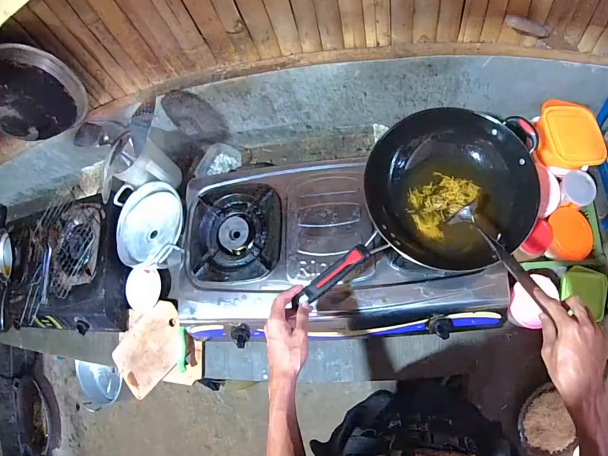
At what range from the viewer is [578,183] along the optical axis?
637 millimetres

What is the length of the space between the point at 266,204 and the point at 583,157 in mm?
693

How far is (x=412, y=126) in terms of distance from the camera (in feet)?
2.039

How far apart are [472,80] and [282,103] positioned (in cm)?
42.4

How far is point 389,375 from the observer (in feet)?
2.384

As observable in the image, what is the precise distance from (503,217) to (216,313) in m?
0.603

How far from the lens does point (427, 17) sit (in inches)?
21.88

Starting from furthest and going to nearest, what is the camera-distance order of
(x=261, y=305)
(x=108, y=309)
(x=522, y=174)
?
(x=108, y=309)
(x=261, y=305)
(x=522, y=174)

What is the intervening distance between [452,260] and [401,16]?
0.461m

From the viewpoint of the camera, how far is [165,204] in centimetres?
89.3

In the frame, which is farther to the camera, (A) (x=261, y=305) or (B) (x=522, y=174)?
(A) (x=261, y=305)

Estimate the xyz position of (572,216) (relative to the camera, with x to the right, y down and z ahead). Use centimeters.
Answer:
(58.3, -3.5, 65.1)

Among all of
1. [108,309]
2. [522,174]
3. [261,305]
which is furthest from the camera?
[108,309]

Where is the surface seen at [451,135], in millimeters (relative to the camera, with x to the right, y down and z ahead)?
(257, -170, 605)

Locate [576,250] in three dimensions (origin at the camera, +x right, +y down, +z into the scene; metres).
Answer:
(0.583, 0.042, 0.633)

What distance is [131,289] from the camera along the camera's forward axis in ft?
3.746

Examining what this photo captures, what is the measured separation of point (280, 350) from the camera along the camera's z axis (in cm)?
50.8

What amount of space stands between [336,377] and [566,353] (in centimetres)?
52.2

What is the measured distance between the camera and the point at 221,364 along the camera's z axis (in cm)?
82.7

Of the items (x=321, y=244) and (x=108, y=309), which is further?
(x=108, y=309)

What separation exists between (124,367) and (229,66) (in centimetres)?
77.9

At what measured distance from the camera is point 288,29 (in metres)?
0.611
